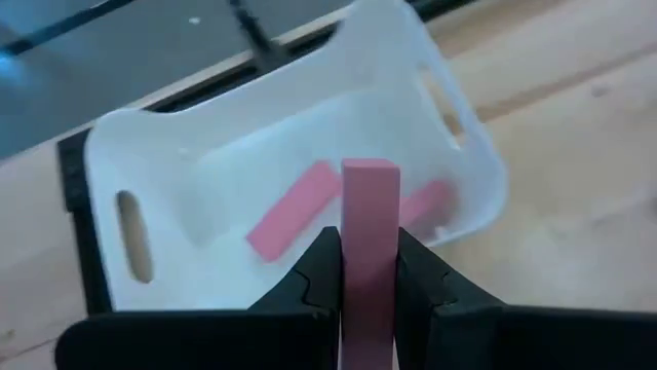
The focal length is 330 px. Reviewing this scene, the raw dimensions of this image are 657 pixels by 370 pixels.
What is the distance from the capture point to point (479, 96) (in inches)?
9.56

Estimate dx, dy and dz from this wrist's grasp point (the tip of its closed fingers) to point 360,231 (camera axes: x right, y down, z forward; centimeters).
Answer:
(-0.3, -0.9, -2.9)

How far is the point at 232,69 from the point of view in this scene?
26.9 cm

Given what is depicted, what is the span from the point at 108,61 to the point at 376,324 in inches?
68.55

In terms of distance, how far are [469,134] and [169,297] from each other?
189 mm

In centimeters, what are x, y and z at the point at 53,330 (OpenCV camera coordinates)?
(-21.1, 10.9, 25.2)

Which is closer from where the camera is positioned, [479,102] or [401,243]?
[401,243]

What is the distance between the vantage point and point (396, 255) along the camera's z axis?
0.083 metres

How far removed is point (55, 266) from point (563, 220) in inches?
14.88

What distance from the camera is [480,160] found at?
0.537ft

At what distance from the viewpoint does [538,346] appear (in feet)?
0.118

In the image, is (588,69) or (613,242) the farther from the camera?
(588,69)

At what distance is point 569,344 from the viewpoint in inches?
1.40

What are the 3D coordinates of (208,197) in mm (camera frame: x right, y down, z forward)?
(-93, 8, 254)

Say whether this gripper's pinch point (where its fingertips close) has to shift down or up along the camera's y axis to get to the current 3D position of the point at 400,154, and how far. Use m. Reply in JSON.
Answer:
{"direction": "up", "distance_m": 0.043}

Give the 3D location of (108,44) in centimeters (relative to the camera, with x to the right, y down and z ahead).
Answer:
(-96.8, -62.3, 143.3)

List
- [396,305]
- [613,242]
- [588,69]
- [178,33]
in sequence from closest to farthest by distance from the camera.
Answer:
1. [396,305]
2. [613,242]
3. [588,69]
4. [178,33]

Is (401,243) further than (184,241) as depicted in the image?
No

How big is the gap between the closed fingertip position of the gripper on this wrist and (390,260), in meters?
0.027

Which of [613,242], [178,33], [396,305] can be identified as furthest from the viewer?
[178,33]

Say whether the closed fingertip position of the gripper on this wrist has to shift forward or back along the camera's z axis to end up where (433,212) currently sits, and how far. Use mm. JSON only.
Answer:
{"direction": "forward", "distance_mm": 117}

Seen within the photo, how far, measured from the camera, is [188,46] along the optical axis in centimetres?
136.3

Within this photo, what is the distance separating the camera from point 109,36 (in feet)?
4.729

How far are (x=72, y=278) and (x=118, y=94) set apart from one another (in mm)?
1375

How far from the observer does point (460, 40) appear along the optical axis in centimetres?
25.6

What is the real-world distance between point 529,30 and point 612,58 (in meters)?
0.059

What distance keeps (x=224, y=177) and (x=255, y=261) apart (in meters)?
0.070
